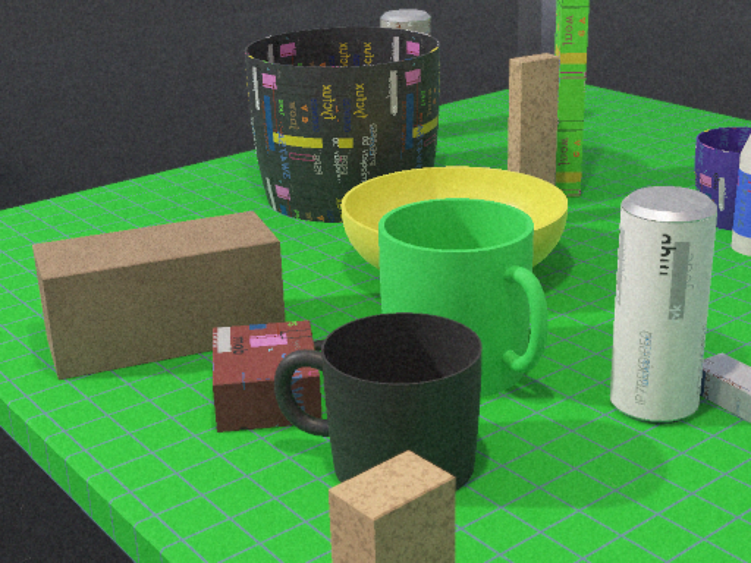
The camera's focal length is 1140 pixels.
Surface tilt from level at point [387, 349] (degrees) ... 88 degrees
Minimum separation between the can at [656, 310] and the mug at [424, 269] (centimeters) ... 4.0cm
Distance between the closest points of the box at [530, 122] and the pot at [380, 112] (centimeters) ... 7.8cm
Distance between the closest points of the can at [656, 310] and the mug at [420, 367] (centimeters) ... 9.5cm
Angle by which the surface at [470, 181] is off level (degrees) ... 82 degrees
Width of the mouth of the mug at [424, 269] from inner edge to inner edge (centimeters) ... 9.0cm
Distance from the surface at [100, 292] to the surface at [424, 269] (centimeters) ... 21.7cm
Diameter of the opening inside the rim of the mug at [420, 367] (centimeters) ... 8.4cm
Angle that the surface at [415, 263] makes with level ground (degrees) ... 90 degrees
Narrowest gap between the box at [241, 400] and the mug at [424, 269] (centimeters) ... 4.6cm
